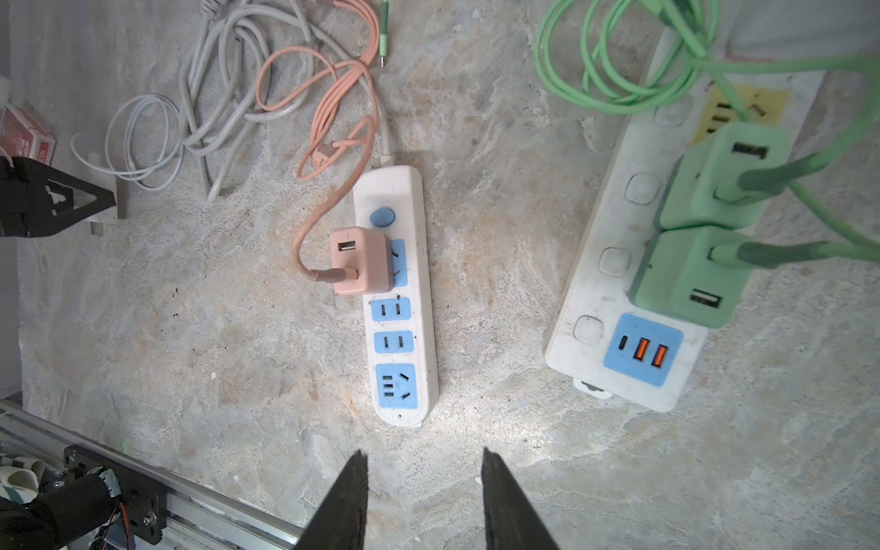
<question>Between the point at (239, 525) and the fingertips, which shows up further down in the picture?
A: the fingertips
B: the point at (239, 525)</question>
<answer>B</answer>
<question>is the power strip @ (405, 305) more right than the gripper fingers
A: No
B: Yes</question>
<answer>A</answer>
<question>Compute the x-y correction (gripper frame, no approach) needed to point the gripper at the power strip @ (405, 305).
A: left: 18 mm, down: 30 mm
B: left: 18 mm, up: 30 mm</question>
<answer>A</answer>
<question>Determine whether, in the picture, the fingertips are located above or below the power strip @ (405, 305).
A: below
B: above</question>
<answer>A</answer>
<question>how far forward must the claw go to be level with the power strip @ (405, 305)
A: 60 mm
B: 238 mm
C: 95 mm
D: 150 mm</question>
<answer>D</answer>
